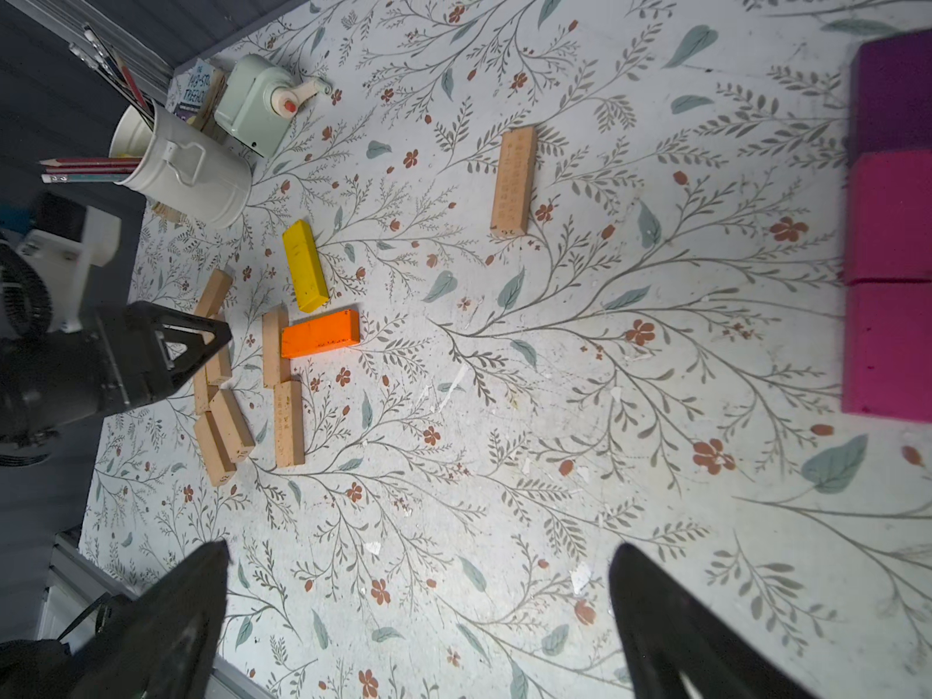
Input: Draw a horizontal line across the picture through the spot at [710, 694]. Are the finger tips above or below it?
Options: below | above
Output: above
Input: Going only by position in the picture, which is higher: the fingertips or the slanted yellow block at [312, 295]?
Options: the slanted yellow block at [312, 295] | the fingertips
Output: the slanted yellow block at [312, 295]
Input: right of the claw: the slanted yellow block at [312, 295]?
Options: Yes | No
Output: No
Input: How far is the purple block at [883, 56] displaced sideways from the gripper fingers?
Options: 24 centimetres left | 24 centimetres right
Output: 24 centimetres right
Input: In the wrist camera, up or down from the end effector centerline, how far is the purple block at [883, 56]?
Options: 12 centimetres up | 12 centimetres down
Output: 12 centimetres up
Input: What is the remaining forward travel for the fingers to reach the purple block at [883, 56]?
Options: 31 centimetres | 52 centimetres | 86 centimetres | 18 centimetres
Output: 18 centimetres
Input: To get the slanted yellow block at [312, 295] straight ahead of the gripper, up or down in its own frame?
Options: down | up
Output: down
